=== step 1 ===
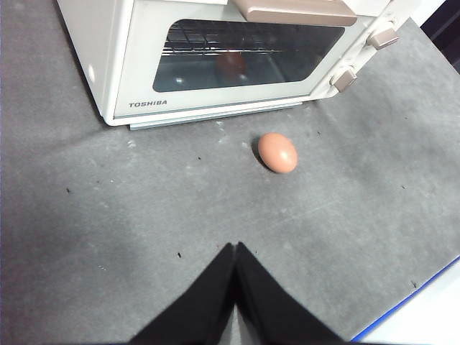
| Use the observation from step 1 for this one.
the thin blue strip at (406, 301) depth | 42 centimeters |
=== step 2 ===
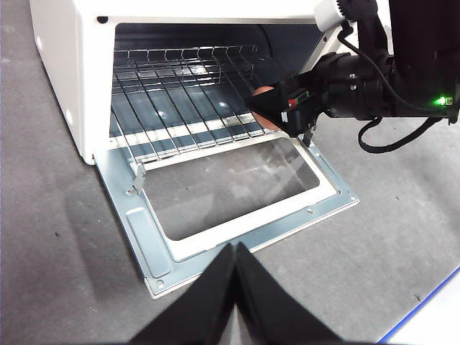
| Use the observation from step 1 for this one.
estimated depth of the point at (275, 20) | 27 centimeters |
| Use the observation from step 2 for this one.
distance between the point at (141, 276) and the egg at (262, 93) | 24 centimeters |
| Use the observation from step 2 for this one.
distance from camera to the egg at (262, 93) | 39 centimeters |
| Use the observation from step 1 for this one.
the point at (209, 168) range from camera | 40 centimeters |
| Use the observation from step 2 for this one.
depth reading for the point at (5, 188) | 33 centimeters |
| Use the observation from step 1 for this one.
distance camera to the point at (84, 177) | 33 centimeters |
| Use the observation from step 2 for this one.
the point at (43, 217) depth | 33 centimeters |
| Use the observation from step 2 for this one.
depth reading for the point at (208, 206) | 40 centimeters |
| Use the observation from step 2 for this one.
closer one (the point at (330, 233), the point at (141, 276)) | the point at (141, 276) |
